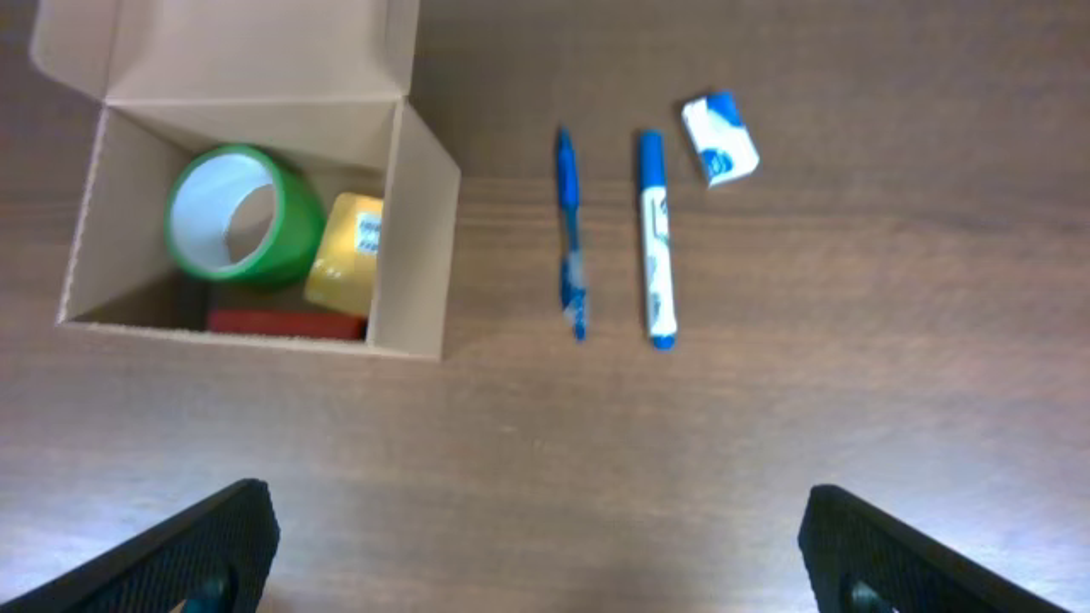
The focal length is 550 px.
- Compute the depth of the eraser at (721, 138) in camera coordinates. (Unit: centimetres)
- 34.7 centimetres
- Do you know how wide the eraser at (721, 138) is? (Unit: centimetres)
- 3.4 centimetres
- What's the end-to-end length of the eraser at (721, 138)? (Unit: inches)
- 2.3 inches
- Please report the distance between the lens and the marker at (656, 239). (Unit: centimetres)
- 34.6 centimetres
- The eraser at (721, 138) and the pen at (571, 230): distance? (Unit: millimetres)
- 110 millimetres
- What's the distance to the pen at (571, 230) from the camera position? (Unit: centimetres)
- 36.4 centimetres
